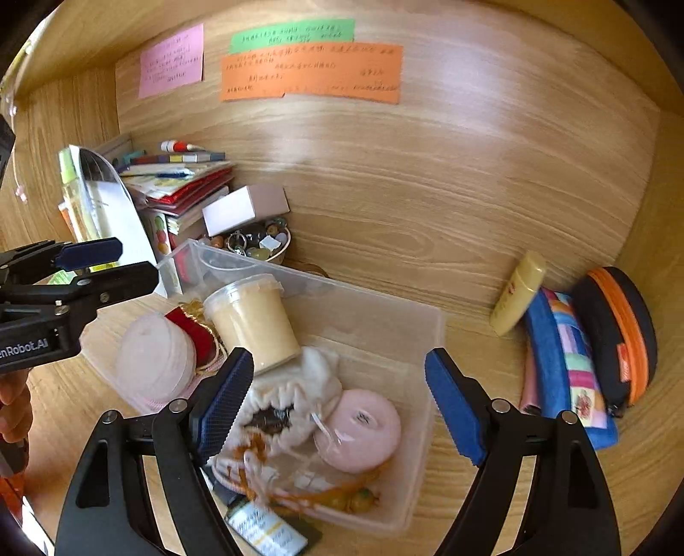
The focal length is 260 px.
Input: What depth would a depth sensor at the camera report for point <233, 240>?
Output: 26.6 centimeters.
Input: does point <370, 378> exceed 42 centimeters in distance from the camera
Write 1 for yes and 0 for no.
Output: 0
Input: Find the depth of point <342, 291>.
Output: 20.9 centimeters.
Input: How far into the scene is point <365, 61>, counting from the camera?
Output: 18.1 centimeters.
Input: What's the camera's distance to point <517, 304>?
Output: 22.9 centimeters.
